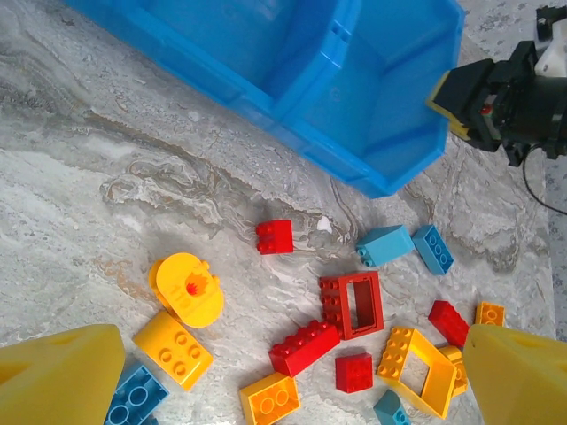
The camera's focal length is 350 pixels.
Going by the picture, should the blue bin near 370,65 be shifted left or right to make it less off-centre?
left
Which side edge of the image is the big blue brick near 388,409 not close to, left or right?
left
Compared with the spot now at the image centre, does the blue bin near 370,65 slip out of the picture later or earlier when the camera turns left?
earlier
